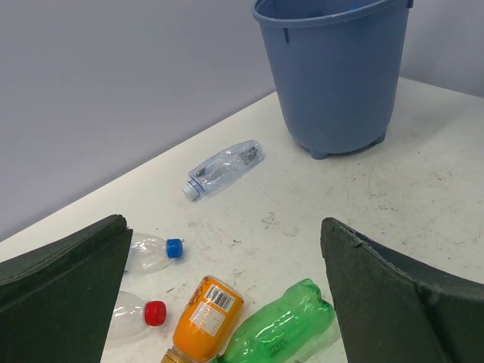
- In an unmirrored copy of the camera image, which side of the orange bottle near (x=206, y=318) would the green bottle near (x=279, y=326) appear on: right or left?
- Right
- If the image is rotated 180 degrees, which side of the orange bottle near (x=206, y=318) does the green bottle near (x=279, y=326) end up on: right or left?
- Left
